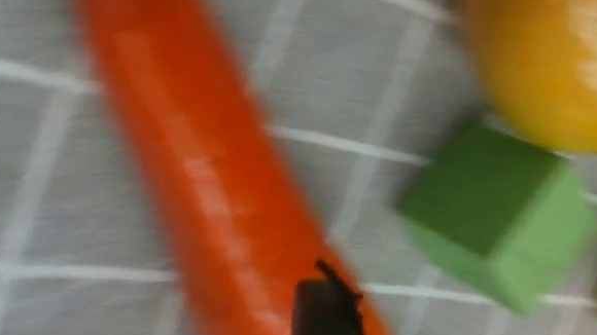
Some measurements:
- camera depth of the point at (140, 162): 17.8 cm
- depth of the small green cube located at (496, 217): 24.4 cm
- the long glossy orange carrot located at (203, 144) distance from lens: 17.2 cm
- d_depth(the point at (387, 261), the point at (124, 144)): 7.7 cm
- camera range to the point at (566, 292): 34.7 cm
